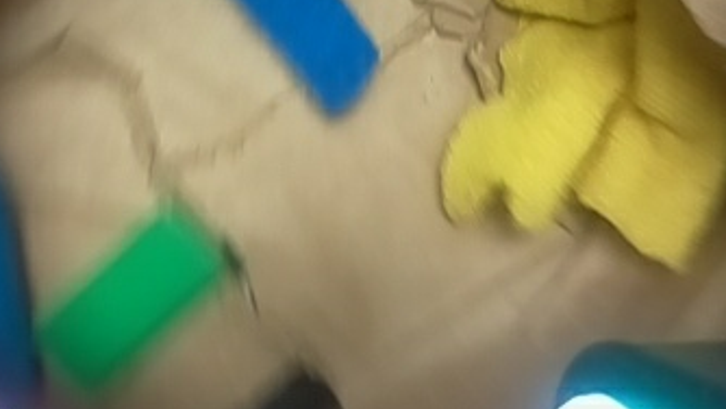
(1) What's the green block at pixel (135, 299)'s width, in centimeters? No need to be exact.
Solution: That'd be about 3 cm.
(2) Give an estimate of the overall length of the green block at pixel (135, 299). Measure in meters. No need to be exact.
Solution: I'd put the green block at pixel (135, 299) at 0.07 m.
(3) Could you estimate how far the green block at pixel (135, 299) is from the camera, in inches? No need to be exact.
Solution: It's 9 in away.
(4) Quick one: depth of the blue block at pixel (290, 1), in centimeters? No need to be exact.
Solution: Somewhere near 23 cm.
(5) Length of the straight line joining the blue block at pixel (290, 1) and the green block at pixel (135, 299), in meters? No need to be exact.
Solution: I'd say 0.10 m.
